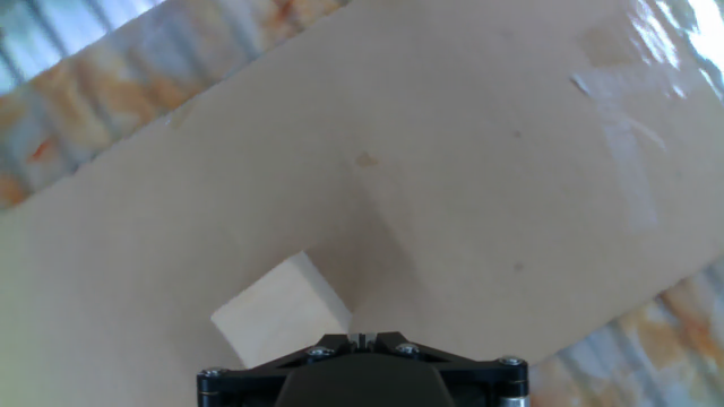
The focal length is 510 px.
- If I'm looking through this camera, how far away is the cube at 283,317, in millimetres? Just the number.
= 311
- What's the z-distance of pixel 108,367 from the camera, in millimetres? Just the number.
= 374
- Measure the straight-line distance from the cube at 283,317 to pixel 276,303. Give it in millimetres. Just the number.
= 9
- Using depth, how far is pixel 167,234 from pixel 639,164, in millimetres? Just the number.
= 344
